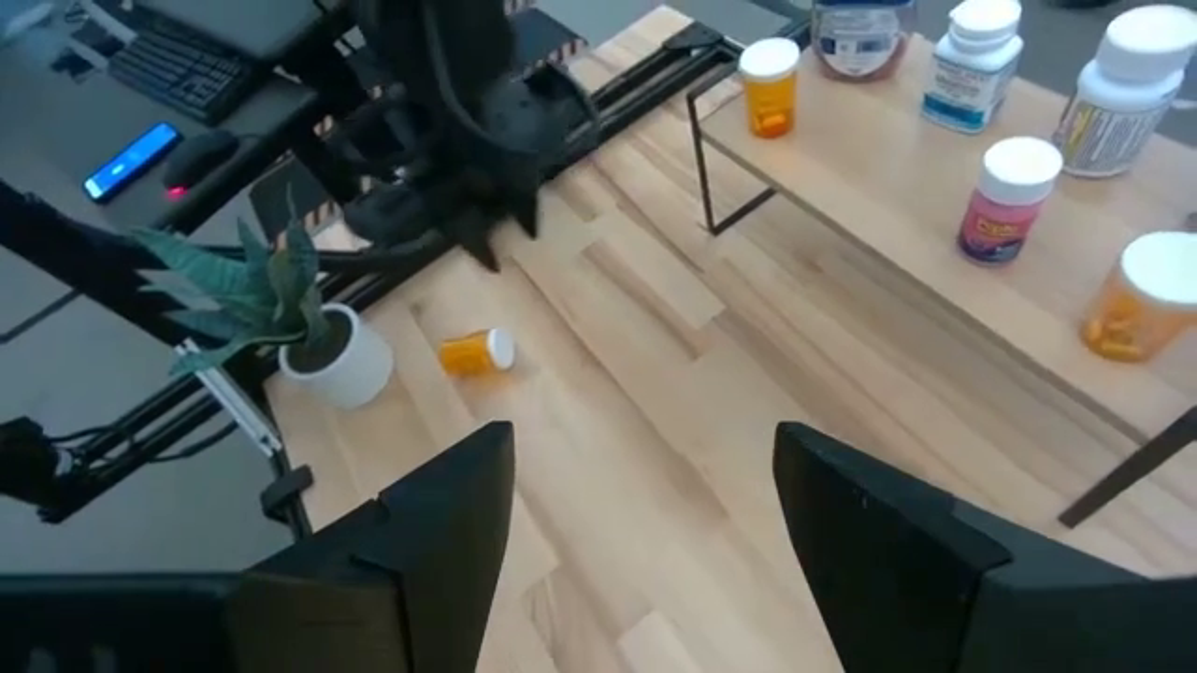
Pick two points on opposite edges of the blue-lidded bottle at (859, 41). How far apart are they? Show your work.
True size ~ 7.2 cm
Edge pixels: (812, 41), (906, 41)
Apparent size = 906 - 812 = 94 px
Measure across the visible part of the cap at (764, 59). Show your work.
True size ~ 4.4 cm
Edge pixels: (739, 59), (797, 59)
Apparent size = 797 - 739 = 58 px
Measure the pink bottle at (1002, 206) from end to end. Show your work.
True size ~ 7.9 cm
Edge pixels: (978, 260), (1033, 139)
Apparent size = sqrt((1033 - 978)**2 + (260 - 139)**2) = 133 px
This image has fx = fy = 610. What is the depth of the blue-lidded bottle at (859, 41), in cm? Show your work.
Distance = focal length * true size / apparent size = 610 * 7.2 / 94 = 46.7 cm
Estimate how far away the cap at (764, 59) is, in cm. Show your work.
Distance = focal length * true size / apparent size = 610 * 4.4 / 58 = 46.3 cm
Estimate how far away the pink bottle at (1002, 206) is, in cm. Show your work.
Distance = focal length * true size / apparent size = 610 * 7.9 / 133 = 36.2 cm
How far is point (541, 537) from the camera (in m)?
0.541
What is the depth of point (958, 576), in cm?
6.1
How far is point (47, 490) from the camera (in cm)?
67.6
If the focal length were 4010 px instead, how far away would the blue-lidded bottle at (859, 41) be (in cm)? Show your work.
Distance = focal length * true size / apparent size = 4010 * 7.2 / 94 = 307.1 cm
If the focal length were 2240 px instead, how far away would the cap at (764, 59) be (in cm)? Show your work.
Distance = focal length * true size / apparent size = 2240 * 4.4 / 58 = 169.9 cm
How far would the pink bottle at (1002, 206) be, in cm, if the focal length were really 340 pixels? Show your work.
Distance = focal length * true size / apparent size = 340 * 7.9 / 133 = 20.2 cm
